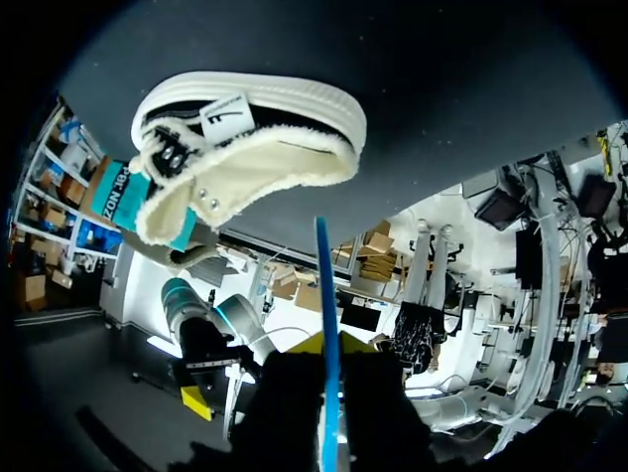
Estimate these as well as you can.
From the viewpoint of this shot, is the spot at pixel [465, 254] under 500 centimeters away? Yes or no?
yes

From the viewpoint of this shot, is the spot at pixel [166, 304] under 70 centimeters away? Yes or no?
yes

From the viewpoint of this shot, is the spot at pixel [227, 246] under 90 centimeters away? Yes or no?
no

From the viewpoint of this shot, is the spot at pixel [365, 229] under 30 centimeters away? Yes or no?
no

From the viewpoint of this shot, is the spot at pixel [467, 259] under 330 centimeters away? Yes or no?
yes

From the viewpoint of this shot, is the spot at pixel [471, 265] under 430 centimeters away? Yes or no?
yes

